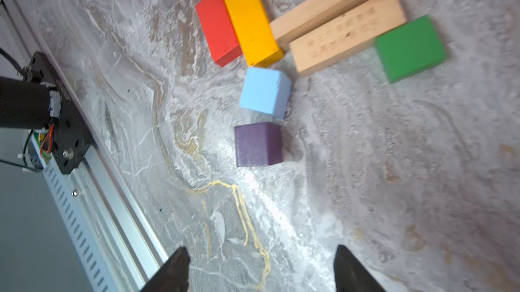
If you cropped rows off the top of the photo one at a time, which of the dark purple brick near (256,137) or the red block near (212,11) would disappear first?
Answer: the red block
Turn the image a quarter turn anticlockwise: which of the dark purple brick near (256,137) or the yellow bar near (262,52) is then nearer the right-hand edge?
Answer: the dark purple brick
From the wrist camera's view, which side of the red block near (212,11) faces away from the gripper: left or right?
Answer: left
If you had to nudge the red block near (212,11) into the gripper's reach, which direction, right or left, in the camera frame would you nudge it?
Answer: right
